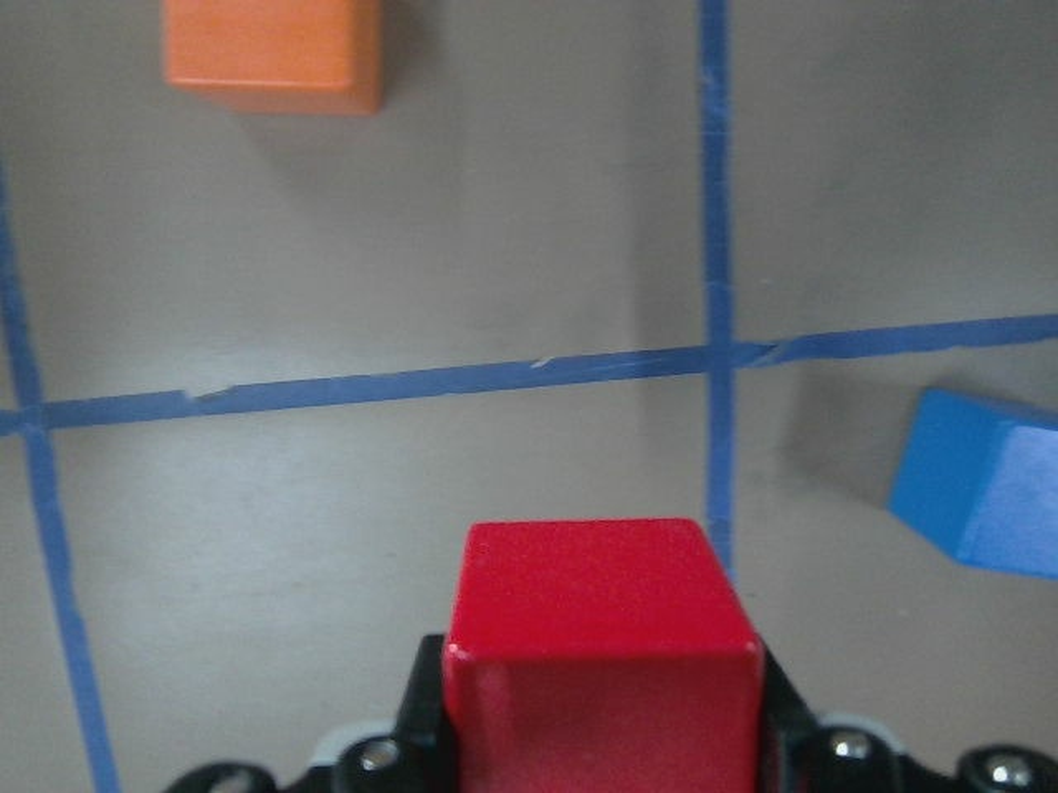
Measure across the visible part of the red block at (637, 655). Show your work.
Physical size: about 5.1 cm
Edge pixels: (443, 655), (761, 655)
Apparent size = 761 - 443 = 318 px
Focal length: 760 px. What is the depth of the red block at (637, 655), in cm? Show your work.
Distance = focal length * physical size / apparent size = 760 * 5.1 / 318 = 12.2 cm
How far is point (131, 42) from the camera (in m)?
0.246
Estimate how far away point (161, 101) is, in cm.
25.0
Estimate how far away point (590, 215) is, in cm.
26.4
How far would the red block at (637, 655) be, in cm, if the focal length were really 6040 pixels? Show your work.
Distance = focal length * physical size / apparent size = 6040 * 5.1 / 318 = 96.9 cm
